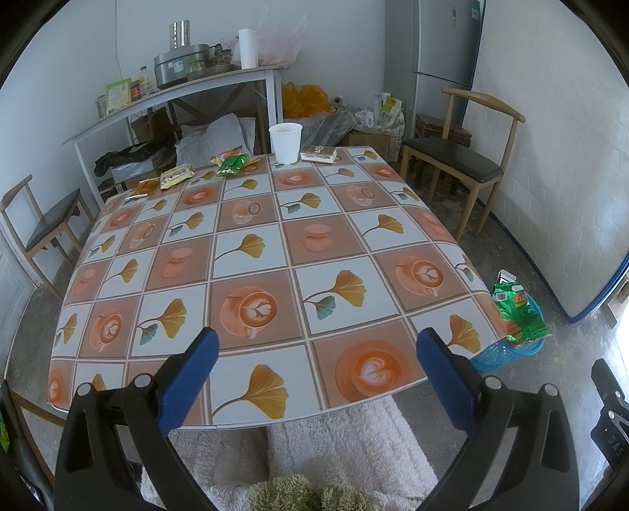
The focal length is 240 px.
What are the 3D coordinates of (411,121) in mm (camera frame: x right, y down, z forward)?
(703, -1043, 1432)

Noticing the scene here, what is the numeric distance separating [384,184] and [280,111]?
1.161 m

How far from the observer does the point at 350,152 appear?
1.879ft

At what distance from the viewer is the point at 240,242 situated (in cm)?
32.2

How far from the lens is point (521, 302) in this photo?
1.675 feet

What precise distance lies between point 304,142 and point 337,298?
4.876 feet

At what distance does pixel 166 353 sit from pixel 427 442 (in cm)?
69.2

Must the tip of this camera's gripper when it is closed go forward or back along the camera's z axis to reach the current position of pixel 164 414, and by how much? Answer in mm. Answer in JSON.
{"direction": "back", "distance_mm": 78}

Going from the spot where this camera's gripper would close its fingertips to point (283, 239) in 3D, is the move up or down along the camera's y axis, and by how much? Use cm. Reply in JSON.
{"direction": "up", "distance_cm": 6.9}

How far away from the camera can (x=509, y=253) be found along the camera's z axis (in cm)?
98.4

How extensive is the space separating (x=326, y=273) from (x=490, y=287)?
0.935m

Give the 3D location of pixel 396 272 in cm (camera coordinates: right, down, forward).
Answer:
(9.6, 0.9, 27.7)

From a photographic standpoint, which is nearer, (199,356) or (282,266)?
(199,356)

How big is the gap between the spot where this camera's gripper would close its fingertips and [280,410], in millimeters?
97

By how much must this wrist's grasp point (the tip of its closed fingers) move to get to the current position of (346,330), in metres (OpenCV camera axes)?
(0.030, 0.028, 0.095)

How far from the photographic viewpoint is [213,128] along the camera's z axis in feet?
4.016

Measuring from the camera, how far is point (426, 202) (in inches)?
49.99

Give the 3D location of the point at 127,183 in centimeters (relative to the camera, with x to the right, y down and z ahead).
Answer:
(-107.9, -47.1, 102.2)

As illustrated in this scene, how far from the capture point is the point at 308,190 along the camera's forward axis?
0.426 meters

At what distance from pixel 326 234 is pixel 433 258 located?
14.9cm

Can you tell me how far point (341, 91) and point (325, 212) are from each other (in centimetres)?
199.5

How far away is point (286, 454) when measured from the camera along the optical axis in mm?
205

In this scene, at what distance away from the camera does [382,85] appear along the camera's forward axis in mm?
1680

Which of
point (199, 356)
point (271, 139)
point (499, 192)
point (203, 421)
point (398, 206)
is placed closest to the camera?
point (199, 356)

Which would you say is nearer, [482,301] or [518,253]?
[482,301]

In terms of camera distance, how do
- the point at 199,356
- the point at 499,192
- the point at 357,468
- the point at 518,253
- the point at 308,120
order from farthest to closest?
the point at 308,120, the point at 499,192, the point at 518,253, the point at 357,468, the point at 199,356

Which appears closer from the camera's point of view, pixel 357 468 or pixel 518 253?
pixel 357 468
